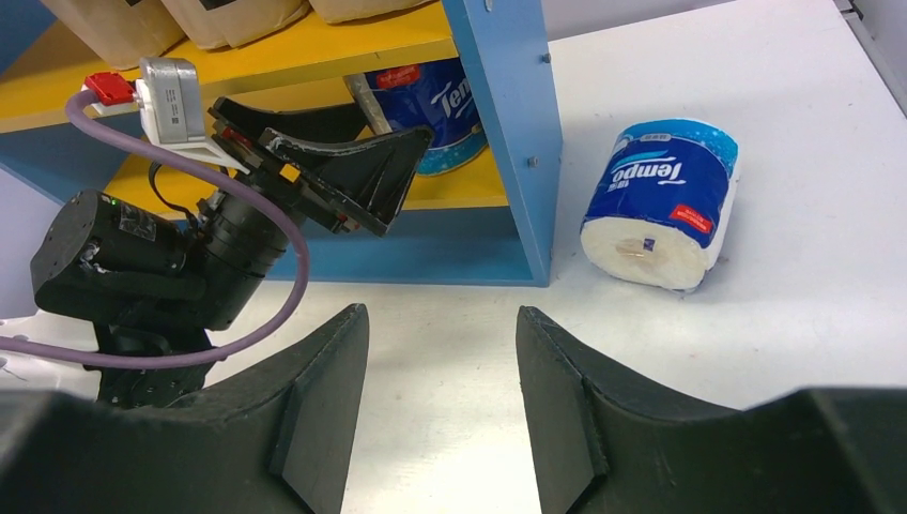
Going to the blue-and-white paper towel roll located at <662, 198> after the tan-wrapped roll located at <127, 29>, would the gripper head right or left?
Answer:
right
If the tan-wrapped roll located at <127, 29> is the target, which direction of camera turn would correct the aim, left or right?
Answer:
left
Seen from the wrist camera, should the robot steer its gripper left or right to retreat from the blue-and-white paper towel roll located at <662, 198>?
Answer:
left
